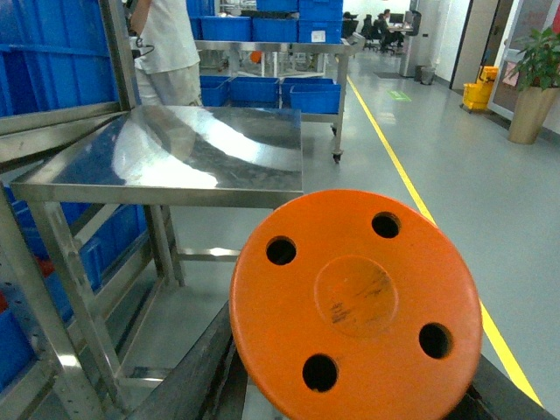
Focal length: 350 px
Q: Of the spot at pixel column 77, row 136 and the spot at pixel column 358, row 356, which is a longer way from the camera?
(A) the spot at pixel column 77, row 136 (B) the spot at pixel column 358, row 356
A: A
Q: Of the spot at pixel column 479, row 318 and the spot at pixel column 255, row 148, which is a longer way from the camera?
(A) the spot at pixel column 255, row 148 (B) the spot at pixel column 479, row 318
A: A
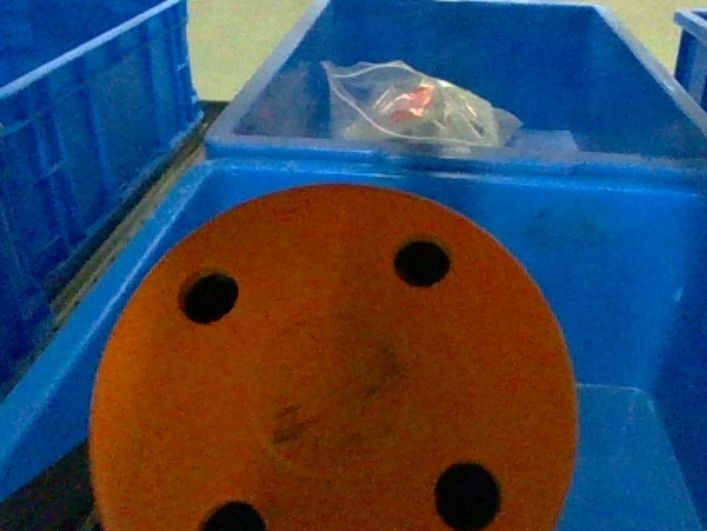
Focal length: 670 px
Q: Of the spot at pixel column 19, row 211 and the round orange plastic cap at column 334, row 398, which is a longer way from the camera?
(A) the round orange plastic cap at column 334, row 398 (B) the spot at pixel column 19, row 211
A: B
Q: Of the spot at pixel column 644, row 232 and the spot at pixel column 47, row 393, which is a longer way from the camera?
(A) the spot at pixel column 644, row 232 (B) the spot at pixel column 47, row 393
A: A
